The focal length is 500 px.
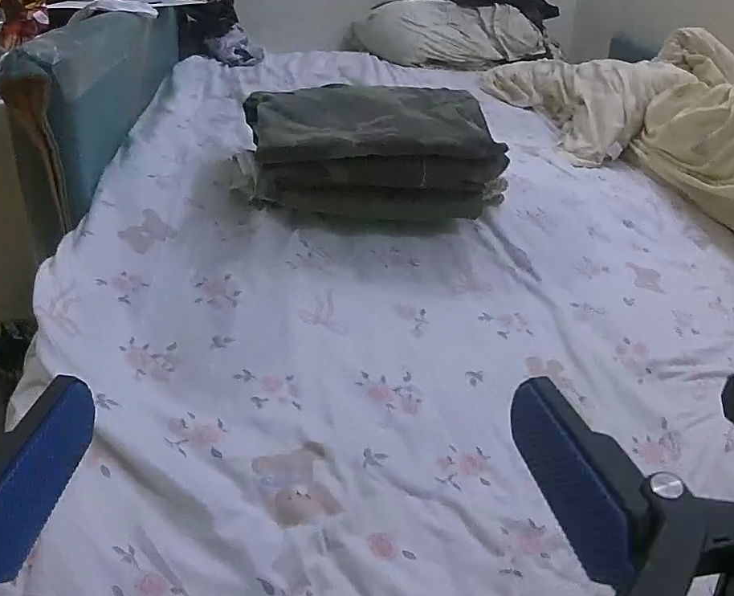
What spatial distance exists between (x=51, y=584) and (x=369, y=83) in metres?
1.20

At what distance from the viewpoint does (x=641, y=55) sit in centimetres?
130.4

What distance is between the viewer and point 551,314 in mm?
499

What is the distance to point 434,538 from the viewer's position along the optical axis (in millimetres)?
295

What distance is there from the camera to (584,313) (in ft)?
1.64

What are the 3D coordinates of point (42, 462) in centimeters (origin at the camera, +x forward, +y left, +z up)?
(7.8, 6.1, -3.4)

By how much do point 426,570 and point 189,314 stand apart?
0.963ft

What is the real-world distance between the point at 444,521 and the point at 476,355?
6.94 inches

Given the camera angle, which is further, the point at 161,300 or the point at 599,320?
the point at 599,320

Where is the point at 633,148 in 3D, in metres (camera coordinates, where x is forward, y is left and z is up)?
(0.877, -0.556, 0.284)

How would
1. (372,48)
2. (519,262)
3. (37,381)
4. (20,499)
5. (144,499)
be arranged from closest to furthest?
(20,499) < (144,499) < (37,381) < (519,262) < (372,48)

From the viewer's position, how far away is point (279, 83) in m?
1.10

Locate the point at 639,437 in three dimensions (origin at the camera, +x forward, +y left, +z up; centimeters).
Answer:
(37.2, -23.9, -12.5)

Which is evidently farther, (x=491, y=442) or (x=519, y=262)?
(x=519, y=262)

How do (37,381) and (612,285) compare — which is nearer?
(37,381)

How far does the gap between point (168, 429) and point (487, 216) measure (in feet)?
1.58

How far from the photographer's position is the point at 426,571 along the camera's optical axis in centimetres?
27.4

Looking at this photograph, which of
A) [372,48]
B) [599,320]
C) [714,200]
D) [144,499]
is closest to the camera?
[144,499]

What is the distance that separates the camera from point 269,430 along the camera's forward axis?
13.51 inches

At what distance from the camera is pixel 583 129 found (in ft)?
3.02

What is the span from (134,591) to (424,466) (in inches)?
8.29

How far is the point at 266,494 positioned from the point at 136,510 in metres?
0.09

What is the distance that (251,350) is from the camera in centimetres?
40.5
